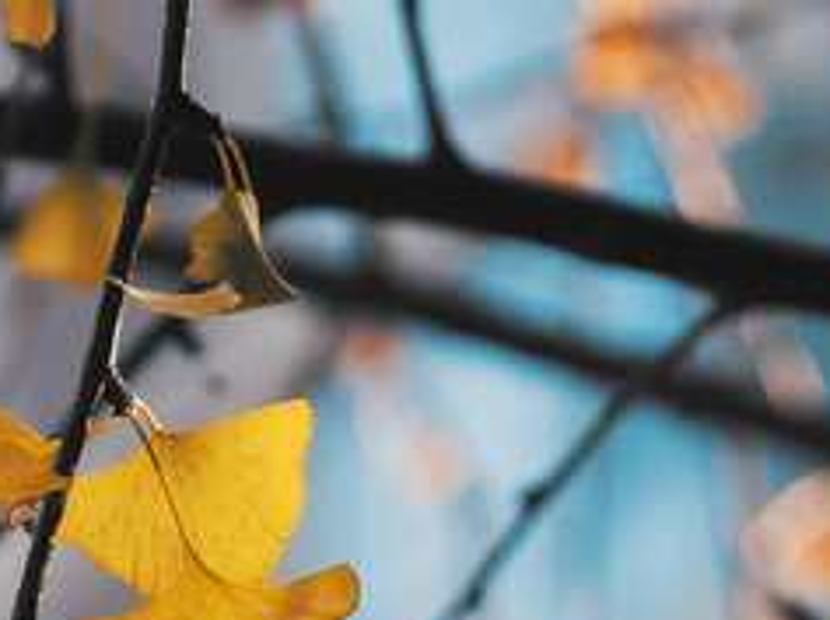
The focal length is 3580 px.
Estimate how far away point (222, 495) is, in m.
0.671
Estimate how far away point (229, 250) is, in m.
0.631
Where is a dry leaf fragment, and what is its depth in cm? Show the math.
Position in the image: (225, 253)
Edge pixels: (204, 317), (239, 148)
Apparent span = √((239 - 204)² + (317 - 148)²) = 173 px
Real span ≈ 3.0 cm
Depth = focal length × real span / apparent span = 3580 × 3.0 / 173 = 62.1 cm
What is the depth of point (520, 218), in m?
0.883
